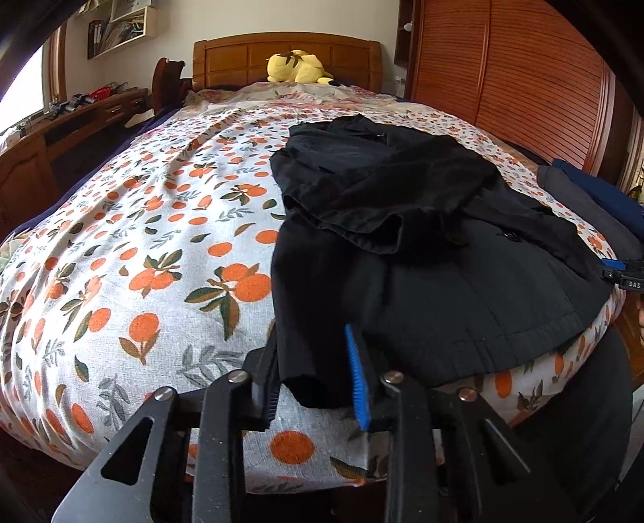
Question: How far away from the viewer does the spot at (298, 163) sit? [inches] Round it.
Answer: The depth is 12 inches.

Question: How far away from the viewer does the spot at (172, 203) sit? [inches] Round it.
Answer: The depth is 10 inches.

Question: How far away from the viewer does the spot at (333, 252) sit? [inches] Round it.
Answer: The depth is 6 inches.

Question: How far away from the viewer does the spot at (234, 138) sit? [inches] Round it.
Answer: The depth is 18 inches.

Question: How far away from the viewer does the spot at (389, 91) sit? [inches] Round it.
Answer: The depth is 64 inches.

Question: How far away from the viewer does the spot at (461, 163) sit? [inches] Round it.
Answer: The depth is 12 inches.

